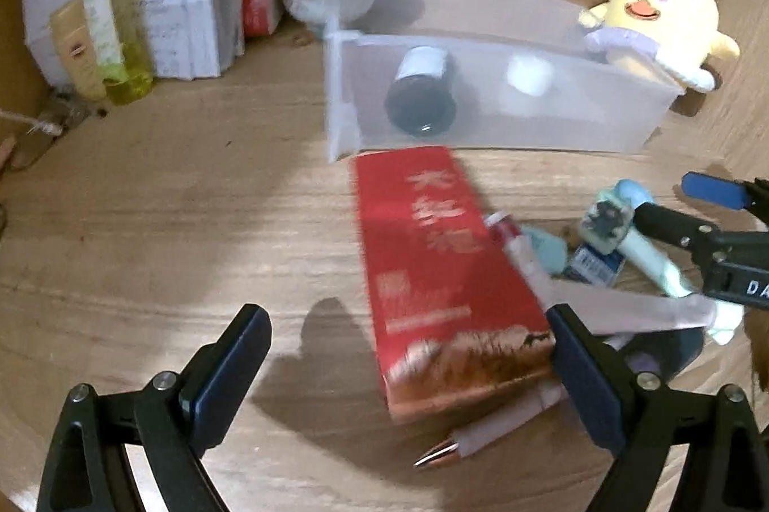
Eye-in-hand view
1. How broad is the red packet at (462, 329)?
It measures about 2.1in.
